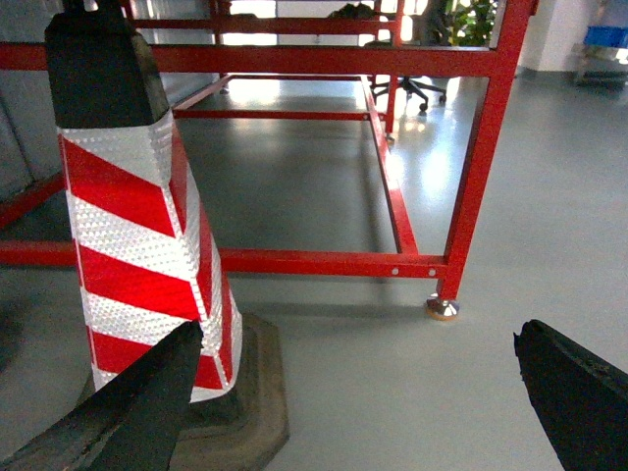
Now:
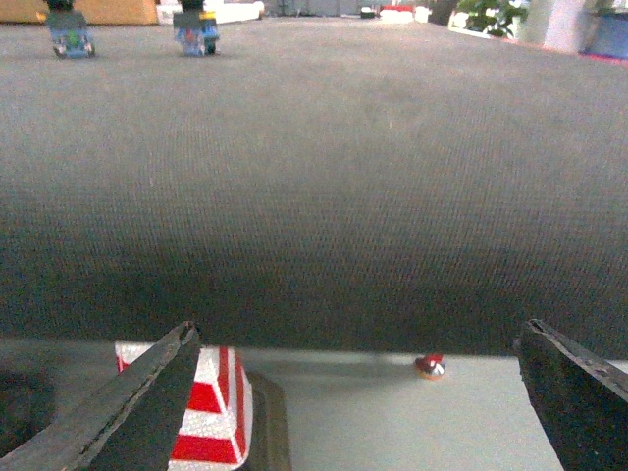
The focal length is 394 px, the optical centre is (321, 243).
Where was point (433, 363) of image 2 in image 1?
[445, 303]
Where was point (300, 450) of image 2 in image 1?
[296, 388]
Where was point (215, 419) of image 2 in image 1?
hidden
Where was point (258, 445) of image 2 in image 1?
[248, 379]
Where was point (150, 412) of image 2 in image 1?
on the gripper
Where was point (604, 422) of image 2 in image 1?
on the gripper
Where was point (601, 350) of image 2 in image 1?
out of view
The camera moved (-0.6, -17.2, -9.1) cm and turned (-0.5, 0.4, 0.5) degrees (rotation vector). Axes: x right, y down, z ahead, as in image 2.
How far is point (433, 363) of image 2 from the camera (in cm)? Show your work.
Same point in image 1: (445, 303)
Lens distortion: small
Corrected for the turn = (445, 303) rotated by (0.5, -0.4, -0.5) degrees = (442, 298)
Shift in y = 298 - 363 = -65 px
Pixels from centre = 298 - 243 = 55 px
Depth = (focal length · move down - pixels from centre · move ahead) / shift = (394 · (-17.2) - 55 · (-9.1)) / (-65) = (-6776.8 - (-500.5)) / (-65) = -6276.3 / (-65) = 96.6 cm
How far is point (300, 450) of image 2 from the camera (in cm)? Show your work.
Same point in image 1: (296, 388)
Lens distortion: small
Corrected for the turn = (296, 388) rotated by (0.5, -0.4, -0.5) degrees = (295, 384)
Shift in y = 384 - 450 = -66 px
Pixels from centre = 384 - 243 = 141 px
Depth = (focal length · move down - pixels from centre · move ahead) / shift = (394 · (-17.2) - 141 · (-9.1)) / (-66) = (-6776.8 - (-1283.1)) / (-66) = -5493.7 / (-66) = 83.2 cm
